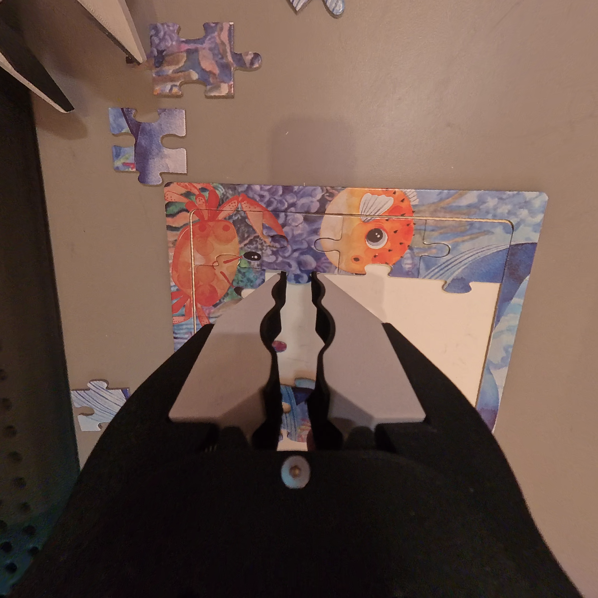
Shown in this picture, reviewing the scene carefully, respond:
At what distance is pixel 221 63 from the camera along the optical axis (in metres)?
0.138

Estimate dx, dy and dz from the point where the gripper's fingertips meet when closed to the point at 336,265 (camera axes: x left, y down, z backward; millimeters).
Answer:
(-23, -6, -1)

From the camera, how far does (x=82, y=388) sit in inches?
7.46

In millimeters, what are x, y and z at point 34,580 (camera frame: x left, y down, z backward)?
(42, 45, -40)

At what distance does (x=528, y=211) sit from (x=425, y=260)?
2.31 inches

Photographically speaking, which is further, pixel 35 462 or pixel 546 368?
pixel 35 462

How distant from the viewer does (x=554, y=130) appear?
0.427 feet

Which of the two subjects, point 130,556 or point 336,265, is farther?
point 336,265

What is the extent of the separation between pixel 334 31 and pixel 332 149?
56 millimetres

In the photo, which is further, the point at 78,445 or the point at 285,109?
the point at 78,445

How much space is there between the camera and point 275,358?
7.9 centimetres

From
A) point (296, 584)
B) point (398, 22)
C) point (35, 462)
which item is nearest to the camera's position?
point (296, 584)

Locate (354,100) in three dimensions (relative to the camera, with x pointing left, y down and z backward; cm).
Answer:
(-3.0, -10.7, -13.6)

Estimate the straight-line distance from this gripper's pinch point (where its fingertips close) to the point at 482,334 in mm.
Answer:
118

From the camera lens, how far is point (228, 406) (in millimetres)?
65

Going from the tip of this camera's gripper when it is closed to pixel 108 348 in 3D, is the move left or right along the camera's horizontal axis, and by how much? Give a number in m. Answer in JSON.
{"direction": "left", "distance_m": 0.137}

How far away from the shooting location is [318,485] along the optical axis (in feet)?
0.156

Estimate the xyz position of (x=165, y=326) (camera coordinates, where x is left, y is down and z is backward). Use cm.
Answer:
(9.2, 1.9, -17.2)

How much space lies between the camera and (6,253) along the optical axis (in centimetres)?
15.3

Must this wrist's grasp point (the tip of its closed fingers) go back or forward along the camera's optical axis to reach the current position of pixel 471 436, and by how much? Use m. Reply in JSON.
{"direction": "back", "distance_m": 0.093}

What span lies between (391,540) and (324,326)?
6.9cm

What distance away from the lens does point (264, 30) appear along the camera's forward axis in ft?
0.439

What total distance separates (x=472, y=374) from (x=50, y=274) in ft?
0.939

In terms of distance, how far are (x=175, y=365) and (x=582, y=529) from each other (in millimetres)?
287

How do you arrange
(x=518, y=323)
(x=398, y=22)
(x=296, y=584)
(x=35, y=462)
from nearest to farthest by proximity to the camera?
(x=296, y=584) < (x=398, y=22) < (x=518, y=323) < (x=35, y=462)

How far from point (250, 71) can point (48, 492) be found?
32.1 cm

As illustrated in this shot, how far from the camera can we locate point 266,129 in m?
0.143
